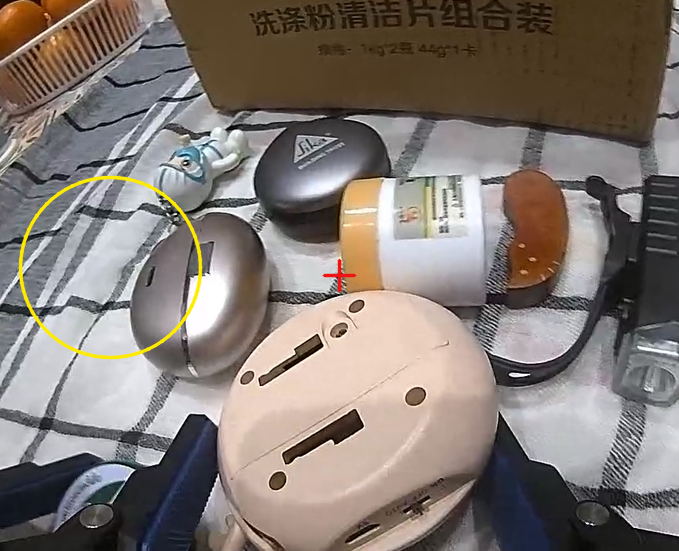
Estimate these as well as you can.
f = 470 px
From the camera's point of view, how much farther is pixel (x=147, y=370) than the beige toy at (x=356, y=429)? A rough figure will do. 6 centimetres
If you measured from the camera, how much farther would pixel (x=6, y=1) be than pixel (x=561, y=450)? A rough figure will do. 110 centimetres
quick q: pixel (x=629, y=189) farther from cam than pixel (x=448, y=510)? yes
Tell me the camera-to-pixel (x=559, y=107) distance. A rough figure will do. 18 centimetres
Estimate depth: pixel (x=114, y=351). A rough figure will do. 17 centimetres
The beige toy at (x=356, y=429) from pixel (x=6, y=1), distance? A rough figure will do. 198 centimetres
